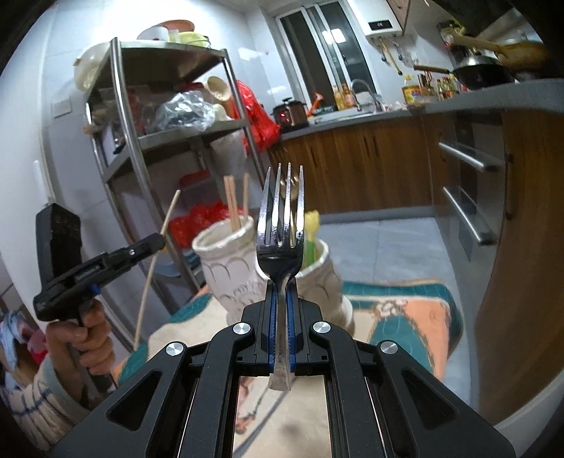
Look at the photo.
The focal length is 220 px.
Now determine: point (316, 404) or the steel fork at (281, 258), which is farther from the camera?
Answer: point (316, 404)
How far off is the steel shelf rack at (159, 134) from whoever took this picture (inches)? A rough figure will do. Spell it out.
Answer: twenty inches
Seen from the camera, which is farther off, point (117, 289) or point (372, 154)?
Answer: point (372, 154)
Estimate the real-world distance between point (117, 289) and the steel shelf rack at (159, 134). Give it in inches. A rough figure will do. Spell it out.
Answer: twenty-five inches
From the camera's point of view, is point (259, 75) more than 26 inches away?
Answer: yes
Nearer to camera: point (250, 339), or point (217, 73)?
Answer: point (250, 339)
